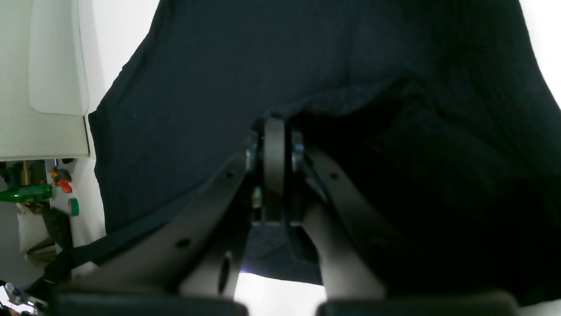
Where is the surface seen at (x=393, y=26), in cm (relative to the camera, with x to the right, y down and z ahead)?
(6.3, -7.3, 13.4)

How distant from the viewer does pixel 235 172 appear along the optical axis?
8.7 cm

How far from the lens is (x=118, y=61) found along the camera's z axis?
439 millimetres

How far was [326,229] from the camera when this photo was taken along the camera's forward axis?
75 millimetres

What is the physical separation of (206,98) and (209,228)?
22.7 centimetres

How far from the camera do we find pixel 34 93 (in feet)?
1.742

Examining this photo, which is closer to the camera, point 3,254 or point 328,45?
point 328,45

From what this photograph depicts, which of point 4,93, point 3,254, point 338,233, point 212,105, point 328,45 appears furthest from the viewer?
point 3,254

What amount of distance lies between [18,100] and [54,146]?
4.51 inches

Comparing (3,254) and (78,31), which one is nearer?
(78,31)

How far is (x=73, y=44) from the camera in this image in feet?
1.931

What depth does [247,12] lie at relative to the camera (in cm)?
21.8

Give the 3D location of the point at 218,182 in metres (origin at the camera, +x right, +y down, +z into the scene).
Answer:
(-0.022, 0.008, 0.082)

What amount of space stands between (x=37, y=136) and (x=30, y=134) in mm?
12

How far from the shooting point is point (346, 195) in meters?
0.074

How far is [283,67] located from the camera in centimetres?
19.2

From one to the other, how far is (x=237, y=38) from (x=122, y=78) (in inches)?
11.79

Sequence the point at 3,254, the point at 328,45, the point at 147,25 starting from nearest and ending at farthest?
the point at 328,45
the point at 147,25
the point at 3,254

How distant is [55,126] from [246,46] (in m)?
0.591

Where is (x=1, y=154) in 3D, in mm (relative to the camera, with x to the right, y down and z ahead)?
(-573, -7, 481)

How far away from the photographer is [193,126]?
27.7cm

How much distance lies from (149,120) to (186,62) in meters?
0.119

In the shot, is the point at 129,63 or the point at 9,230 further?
the point at 9,230
